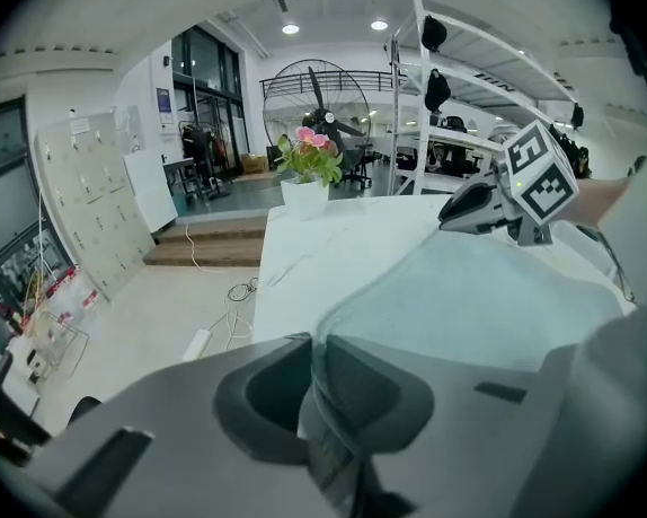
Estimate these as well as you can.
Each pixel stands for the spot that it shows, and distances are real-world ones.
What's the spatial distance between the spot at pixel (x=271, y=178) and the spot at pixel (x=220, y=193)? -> Estimated: 4.0 ft.
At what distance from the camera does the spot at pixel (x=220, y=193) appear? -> Depth: 8.6 ft.
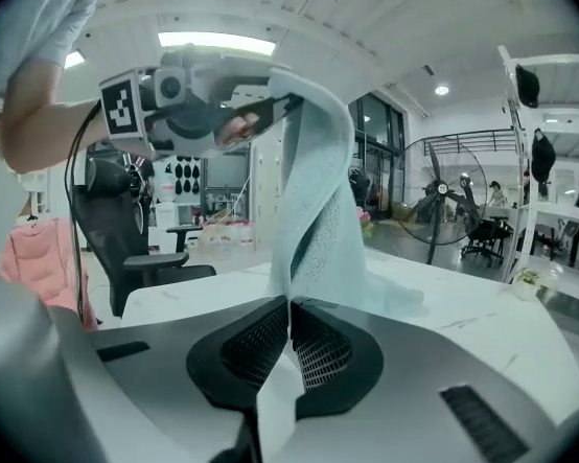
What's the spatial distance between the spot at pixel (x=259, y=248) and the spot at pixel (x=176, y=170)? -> Estimated: 7.2 ft.
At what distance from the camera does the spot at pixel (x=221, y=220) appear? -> Depth: 9.0 ft.
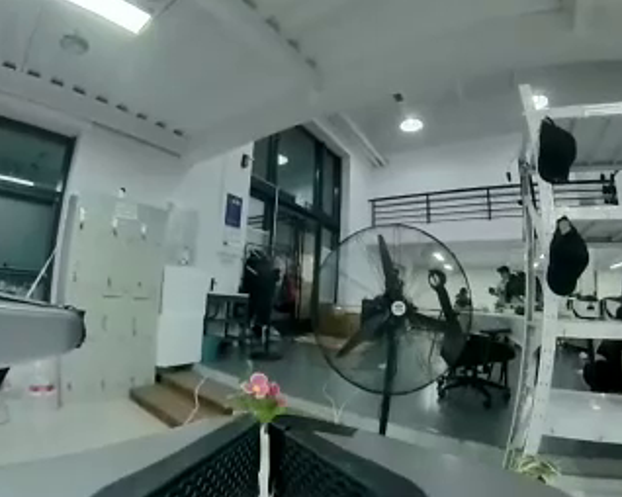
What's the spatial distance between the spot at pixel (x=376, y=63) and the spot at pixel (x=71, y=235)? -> Estimated: 9.1 ft.
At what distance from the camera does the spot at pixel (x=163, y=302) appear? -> Depth: 8.5 ft.
